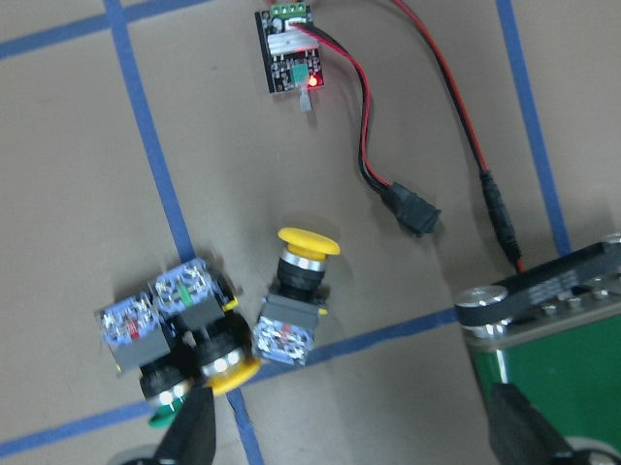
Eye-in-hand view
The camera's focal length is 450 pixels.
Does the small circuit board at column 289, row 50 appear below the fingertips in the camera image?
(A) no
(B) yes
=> (A)
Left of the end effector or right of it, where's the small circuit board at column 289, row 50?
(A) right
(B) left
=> (B)
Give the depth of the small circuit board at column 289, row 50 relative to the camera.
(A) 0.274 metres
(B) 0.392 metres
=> (A)
